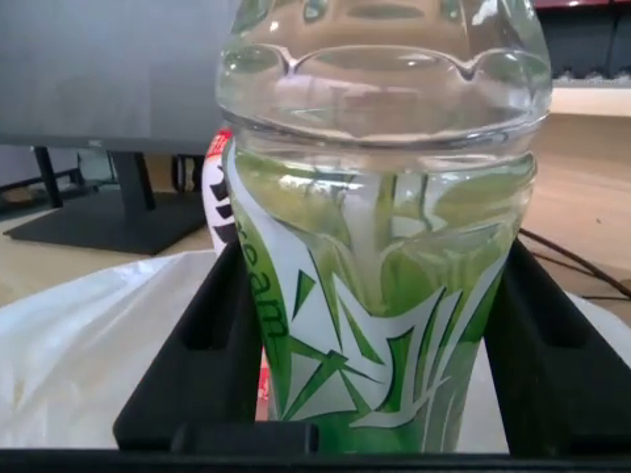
(1) Checking: how far is the bottle at 379,302 from my camera right now, in meters? Number only.
Solution: 0.076
(2) Along the viewing direction, how far away is the surface at 362,166, in meters? Number only.
Solution: 0.070
(3) At what distance from the camera does the surface at 175,436 appear, in meters? Number only.
Solution: 0.064
(4) At what distance from the camera does the surface at 257,96 appear, in meters? Number only.
Solution: 0.076
(5) Quick one: the surface at 209,34 or the surface at 487,281, which is farther out from the camera?
Solution: surface at 209,34
